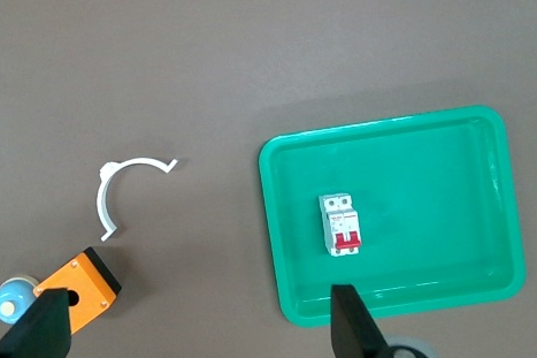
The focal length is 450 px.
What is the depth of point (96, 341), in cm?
64.6
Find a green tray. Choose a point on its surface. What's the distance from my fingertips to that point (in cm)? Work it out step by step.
Where the fingertips would meet: at (200, 294), depth ≈ 16.4 cm
Green tray: at (427, 176), depth ≈ 62.3 cm
Forward = object depth - fingertip depth = 62.3 - 16.4 = 45.9 cm
Right of the fingertips ≈ 28.9 cm
Down from the fingertips ≈ 0.3 cm
Total distance = sqrt(forward^2 + right^2 + down^2) = sqrt(45.9^2 + 28.9^2 + 0.3^2) = 54.2 cm
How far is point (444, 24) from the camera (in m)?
0.62
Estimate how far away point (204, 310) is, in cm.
63.9
